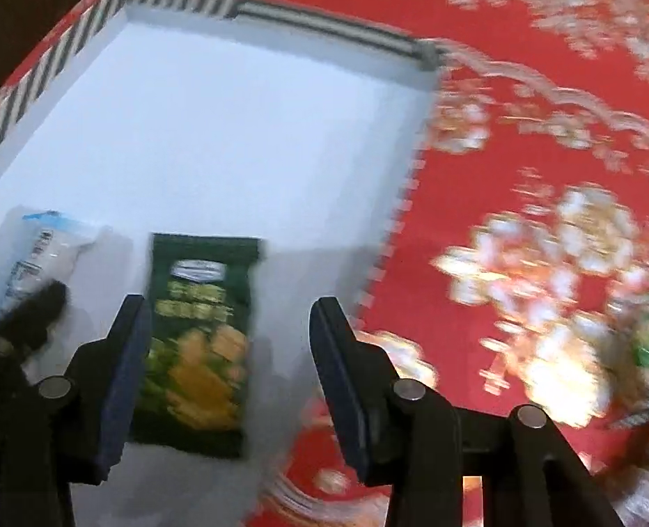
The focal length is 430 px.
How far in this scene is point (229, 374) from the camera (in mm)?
166

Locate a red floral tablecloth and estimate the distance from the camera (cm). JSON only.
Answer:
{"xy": [548, 100], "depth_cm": 23.7}

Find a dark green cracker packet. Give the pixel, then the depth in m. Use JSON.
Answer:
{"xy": [200, 337], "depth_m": 0.170}

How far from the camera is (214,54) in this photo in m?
0.237

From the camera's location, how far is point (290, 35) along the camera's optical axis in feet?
0.737

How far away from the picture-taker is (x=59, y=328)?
0.177 metres

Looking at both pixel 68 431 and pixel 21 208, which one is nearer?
pixel 68 431

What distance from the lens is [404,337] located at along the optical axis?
18.6 cm

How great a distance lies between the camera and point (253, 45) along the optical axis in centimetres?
23.8

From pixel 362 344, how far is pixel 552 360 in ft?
0.444

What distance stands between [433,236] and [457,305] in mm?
35

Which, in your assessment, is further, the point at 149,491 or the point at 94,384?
the point at 149,491

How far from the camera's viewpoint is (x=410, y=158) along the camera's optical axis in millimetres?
214

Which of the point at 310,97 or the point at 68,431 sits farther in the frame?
the point at 310,97

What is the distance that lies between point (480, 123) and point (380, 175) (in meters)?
0.073

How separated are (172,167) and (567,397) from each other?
0.763 feet

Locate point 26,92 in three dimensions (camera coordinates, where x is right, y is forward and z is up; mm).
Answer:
(-174, 196, 100)

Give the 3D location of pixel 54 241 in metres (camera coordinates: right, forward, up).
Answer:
(-0.125, 0.172, 0.007)

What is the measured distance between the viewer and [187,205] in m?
0.202
